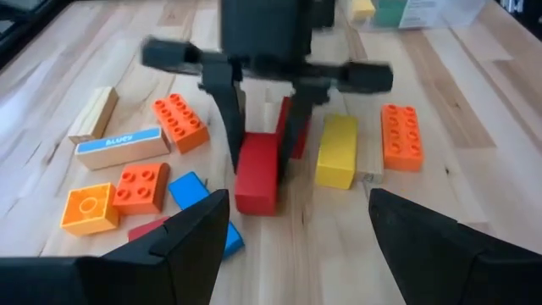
[request] Pushed sideways the long way to the frame's border, which border does the orange block near column 401, row 138 hit, left or right?
[reply] left
[request] To push the orange block near column 401, row 138 toward the red block near column 258, row 156, should I put my hand on the left or right side of the orange block near column 401, row 138, as seen from the camera?
[reply] right
